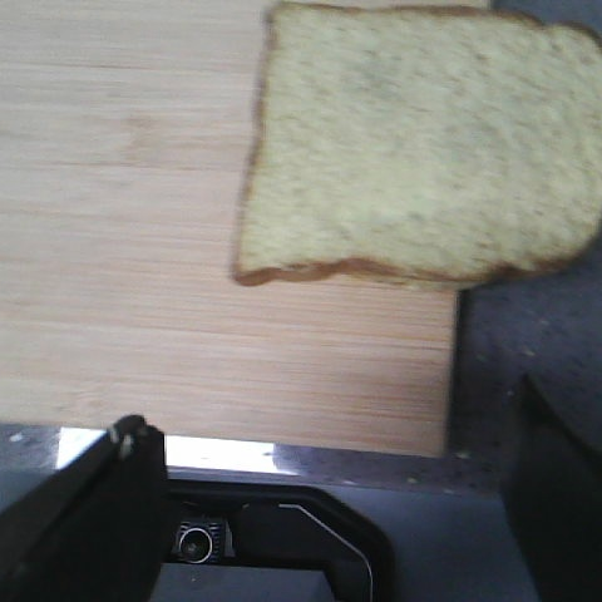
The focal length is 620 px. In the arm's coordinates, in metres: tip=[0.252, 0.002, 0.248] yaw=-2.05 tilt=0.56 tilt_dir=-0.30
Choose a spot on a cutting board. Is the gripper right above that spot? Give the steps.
Cutting board: pixel (88, 126)
Spot straight below the gripper: (368, 429)
Error right in the picture ≈ -0.120 m
Error up in the picture ≈ 0.134 m
Picture right, in the arm's axes = (cos(yaw), sin(yaw)) = (cos(-2.05), sin(-2.05)) = (-0.461, -0.887)
Picture up, in the arm's axes = (-sin(yaw), cos(yaw)) = (0.887, -0.461)
Move = error right × picture right + error up × picture up = -0.120 × (-0.461, -0.887) + 0.134 × (0.887, -0.461) = (0.174, 0.045) m
Target = tip + move = (0.252, 0.002) + (0.174, 0.045) = (0.426, 0.047) m
Distance to move = √(0.174² + 0.045²) = 0.180 m
Lined up (within 0.02 m)? 0.180 ≥ 0.02, so no
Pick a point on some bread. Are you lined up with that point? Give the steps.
Bread: pixel (439, 144)
Spot straight below the gripper: (368, 429)
Error right in the picture ≈ 0.032 m
Error up in the picture ≈ 0.107 m
Picture right, in the arm's axes = (cos(yaw), sin(yaw)) = (cos(-2.05), sin(-2.05)) = (-0.461, -0.887)
Picture up, in the arm's axes = (-sin(yaw), cos(yaw)) = (0.887, -0.461)
Move = error right × picture right + error up × picture up = 0.032 × (-0.461, -0.887) + 0.107 × (0.887, -0.461) = (0.080, -0.078) m
Target = tip + move = (0.252, 0.002) + (0.080, -0.078) = (0.332, -0.076) m
Distance to move = √(0.080² + (-0.078)²) = 0.112 m
Lined up (within 0.02 m)? 0.112 ≥ 0.02, so no
